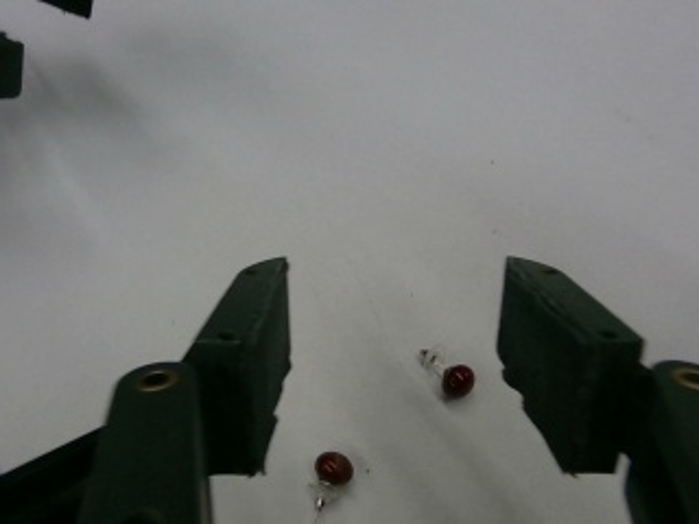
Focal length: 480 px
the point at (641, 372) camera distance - 69 millimetres
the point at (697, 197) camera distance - 192 millimetres
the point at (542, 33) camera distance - 271 millimetres
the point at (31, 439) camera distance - 153 millimetres
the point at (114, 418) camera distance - 61 millimetres
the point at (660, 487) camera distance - 60 millimetres
